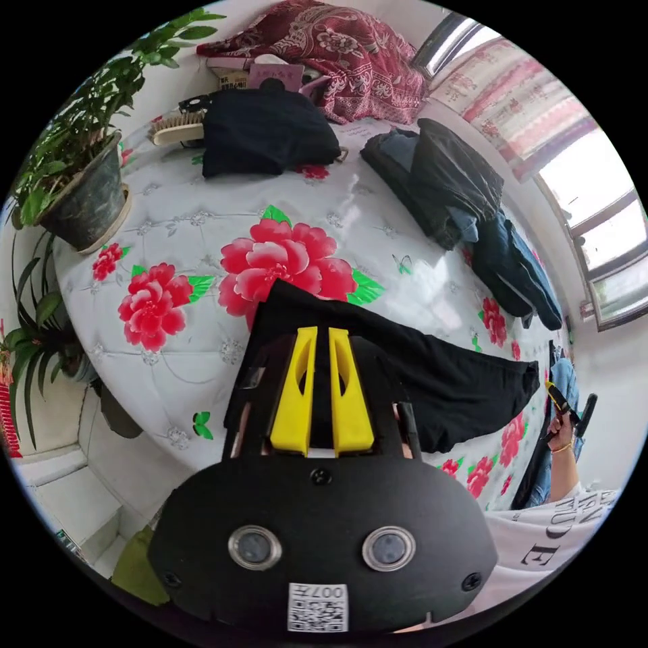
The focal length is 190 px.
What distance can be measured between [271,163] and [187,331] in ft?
1.010

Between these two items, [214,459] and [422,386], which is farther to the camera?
[422,386]

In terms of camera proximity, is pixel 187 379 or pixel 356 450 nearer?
pixel 356 450

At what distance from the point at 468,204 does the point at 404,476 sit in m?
0.470

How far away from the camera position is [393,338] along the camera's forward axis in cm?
26.2

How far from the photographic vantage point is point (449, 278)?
1.160ft

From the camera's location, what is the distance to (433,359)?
271mm

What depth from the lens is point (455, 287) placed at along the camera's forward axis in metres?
0.353

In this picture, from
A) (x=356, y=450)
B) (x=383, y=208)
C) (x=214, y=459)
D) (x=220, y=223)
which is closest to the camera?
(x=356, y=450)

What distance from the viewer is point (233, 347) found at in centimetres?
21.8

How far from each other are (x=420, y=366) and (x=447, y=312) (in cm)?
14.1

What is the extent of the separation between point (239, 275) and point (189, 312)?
8.5 centimetres

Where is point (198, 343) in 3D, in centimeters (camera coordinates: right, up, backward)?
(-15.9, -1.8, -20.5)

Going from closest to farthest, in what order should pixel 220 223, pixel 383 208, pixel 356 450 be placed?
pixel 356 450 → pixel 220 223 → pixel 383 208

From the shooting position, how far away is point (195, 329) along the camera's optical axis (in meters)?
0.208

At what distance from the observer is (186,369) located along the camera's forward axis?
19.3 centimetres

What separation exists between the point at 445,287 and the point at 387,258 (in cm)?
15.0

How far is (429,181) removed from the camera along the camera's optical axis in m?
0.270

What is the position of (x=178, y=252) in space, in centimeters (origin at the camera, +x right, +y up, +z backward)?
(-22.0, 11.4, -21.8)

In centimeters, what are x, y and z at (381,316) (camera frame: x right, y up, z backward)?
(8.0, 1.7, -26.8)

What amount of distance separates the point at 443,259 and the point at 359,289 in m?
0.247

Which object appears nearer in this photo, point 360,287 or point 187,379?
point 187,379

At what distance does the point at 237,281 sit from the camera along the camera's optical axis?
235mm
